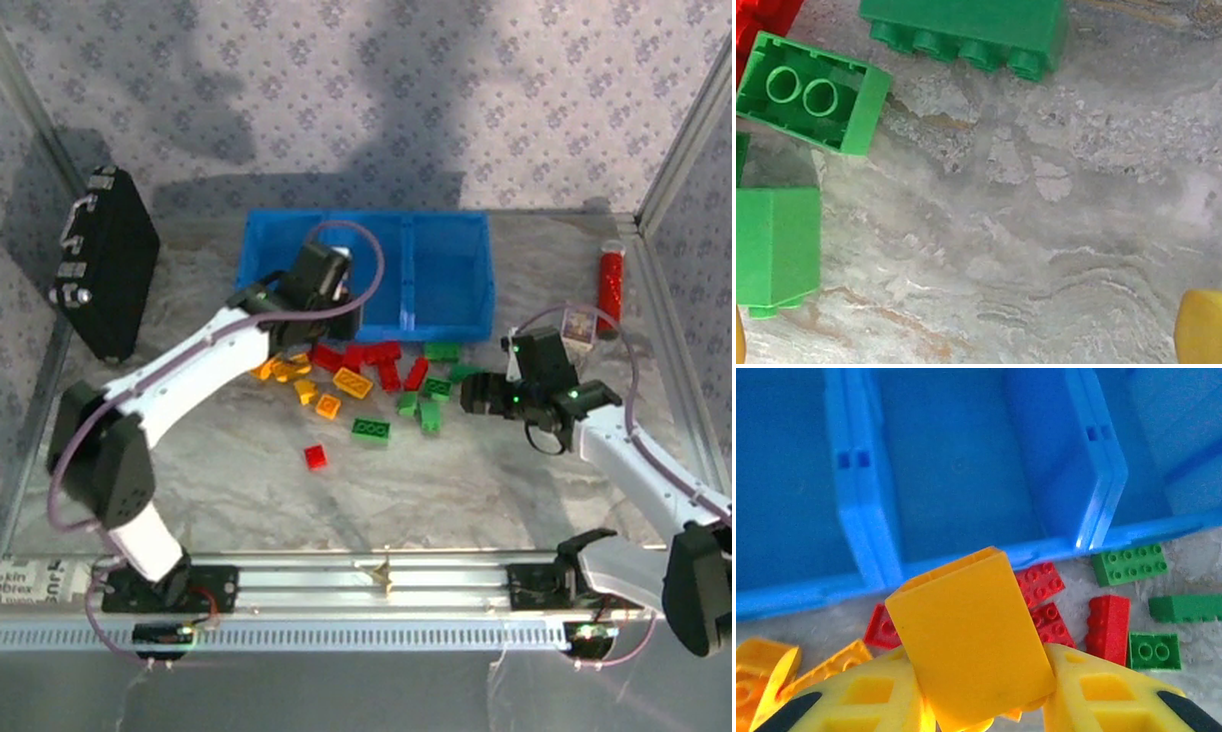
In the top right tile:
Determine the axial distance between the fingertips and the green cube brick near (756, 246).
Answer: 0.069 m
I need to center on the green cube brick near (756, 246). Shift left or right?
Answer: Left
